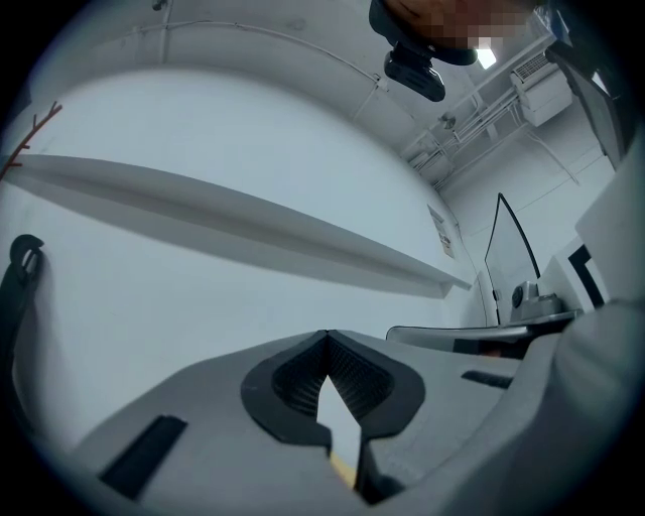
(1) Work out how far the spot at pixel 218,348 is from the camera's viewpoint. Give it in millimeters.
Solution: 365 millimeters
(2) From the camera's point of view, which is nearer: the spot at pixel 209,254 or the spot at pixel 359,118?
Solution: The spot at pixel 209,254
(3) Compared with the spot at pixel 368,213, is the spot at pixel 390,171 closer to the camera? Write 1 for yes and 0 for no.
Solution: 0
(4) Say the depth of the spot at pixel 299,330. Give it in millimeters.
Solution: 513 millimeters
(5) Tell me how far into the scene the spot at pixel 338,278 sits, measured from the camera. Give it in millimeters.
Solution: 686 millimeters
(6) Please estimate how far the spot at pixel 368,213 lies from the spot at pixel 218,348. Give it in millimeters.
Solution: 803 millimeters
